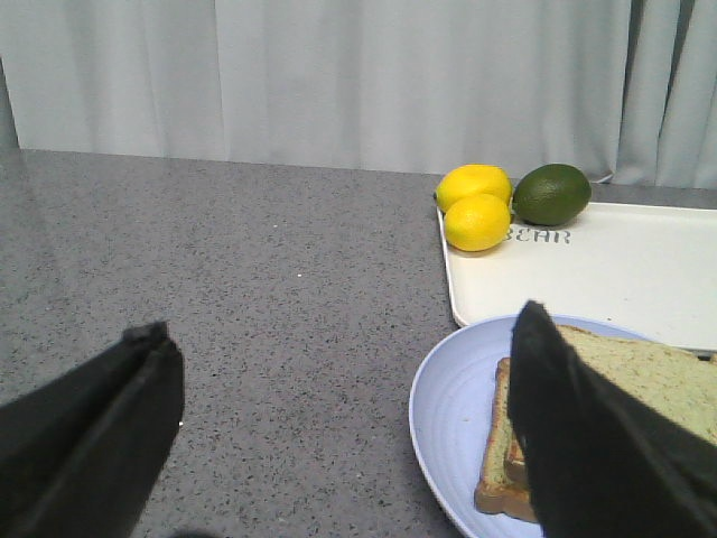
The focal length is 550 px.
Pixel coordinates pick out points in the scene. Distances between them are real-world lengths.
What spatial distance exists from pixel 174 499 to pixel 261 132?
1.709ft

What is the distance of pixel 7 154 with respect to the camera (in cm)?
76.1

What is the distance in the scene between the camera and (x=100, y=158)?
2.487 ft

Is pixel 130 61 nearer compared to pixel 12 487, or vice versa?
pixel 12 487

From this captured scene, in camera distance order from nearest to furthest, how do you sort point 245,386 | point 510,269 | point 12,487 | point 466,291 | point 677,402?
1. point 12,487
2. point 677,402
3. point 245,386
4. point 466,291
5. point 510,269

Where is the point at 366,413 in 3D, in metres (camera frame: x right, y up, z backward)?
(0.005, -0.114, -0.373)

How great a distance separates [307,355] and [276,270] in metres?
0.127

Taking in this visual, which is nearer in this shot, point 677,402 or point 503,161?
point 677,402

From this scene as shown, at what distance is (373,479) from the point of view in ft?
1.080

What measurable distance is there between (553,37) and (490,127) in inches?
5.06

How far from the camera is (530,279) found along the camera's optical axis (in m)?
0.525

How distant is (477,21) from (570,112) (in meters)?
0.169

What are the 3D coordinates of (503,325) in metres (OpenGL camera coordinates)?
(0.109, -0.062, -0.418)

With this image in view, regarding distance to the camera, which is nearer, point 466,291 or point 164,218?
point 466,291

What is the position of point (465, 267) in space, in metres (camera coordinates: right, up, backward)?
(0.104, -0.023, -0.540)

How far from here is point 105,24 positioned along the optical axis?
0.682 meters

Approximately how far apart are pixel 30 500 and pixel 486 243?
50.9 cm

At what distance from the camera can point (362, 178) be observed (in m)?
0.733

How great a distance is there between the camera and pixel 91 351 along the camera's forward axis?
0.417 m

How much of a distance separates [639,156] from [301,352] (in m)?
0.554

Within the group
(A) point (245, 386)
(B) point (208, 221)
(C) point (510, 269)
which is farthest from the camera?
(B) point (208, 221)

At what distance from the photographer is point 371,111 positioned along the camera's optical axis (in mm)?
728

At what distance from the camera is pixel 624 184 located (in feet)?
2.471
